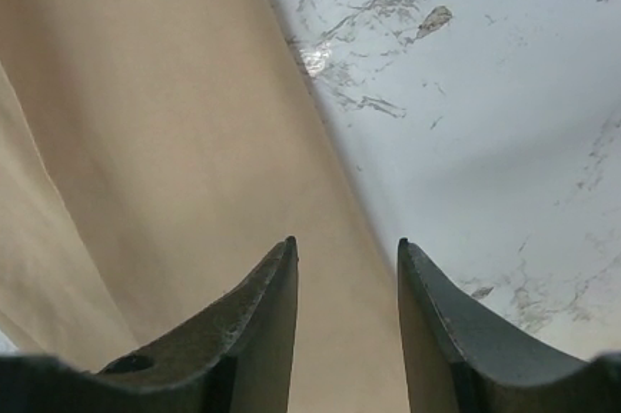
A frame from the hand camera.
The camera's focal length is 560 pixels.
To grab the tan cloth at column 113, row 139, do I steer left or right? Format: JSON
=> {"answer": "left"}
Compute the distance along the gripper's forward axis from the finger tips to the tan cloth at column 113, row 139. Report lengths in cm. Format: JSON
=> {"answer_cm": 9.1}
